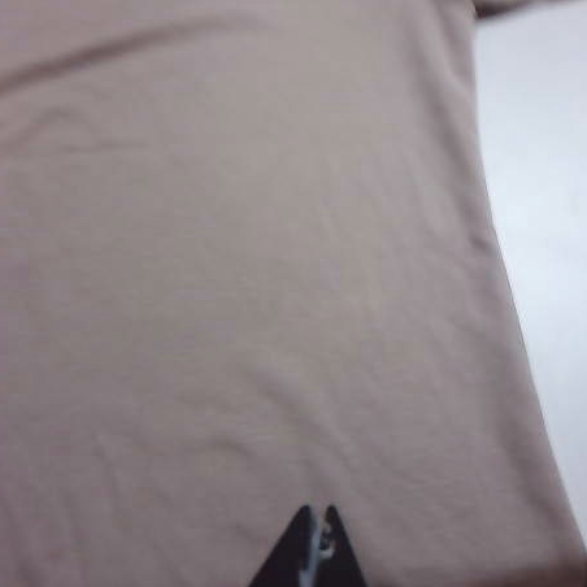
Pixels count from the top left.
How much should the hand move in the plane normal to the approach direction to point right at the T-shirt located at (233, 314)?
2.5in left, 3.5in down.
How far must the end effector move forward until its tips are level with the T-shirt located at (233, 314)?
Approximately 7.1in.
